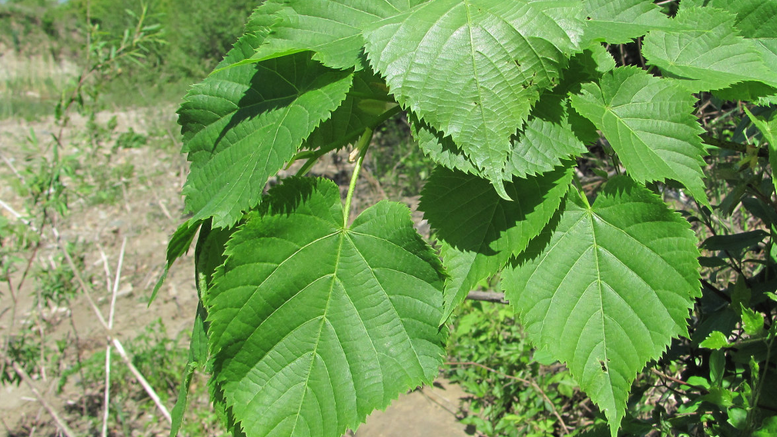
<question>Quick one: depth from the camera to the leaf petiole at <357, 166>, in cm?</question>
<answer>34.0 cm</answer>
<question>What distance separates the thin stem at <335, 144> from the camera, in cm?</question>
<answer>33.6 cm</answer>
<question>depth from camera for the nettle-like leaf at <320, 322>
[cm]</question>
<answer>30.5 cm</answer>
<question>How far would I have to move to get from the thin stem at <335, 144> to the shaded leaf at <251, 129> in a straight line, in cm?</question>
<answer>3.7 cm</answer>
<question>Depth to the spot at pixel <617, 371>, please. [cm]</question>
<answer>29.7 cm</answer>
